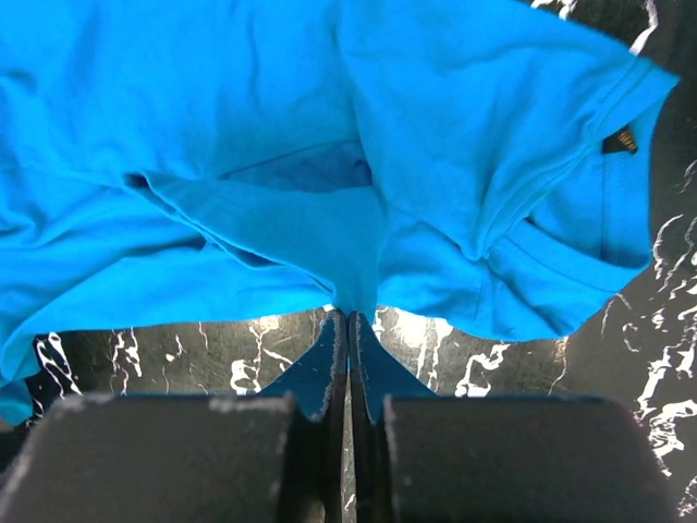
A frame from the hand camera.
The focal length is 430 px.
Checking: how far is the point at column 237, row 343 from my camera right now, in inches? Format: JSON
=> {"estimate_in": 12.5}
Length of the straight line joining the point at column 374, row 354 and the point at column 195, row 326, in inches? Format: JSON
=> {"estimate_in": 9.7}
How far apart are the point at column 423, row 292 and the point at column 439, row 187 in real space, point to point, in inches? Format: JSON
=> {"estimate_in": 3.0}
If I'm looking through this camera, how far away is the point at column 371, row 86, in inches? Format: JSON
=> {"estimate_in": 8.1}
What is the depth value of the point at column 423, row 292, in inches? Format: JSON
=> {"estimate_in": 10.2}
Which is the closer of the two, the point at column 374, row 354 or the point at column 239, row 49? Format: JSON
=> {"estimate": "point at column 374, row 354"}
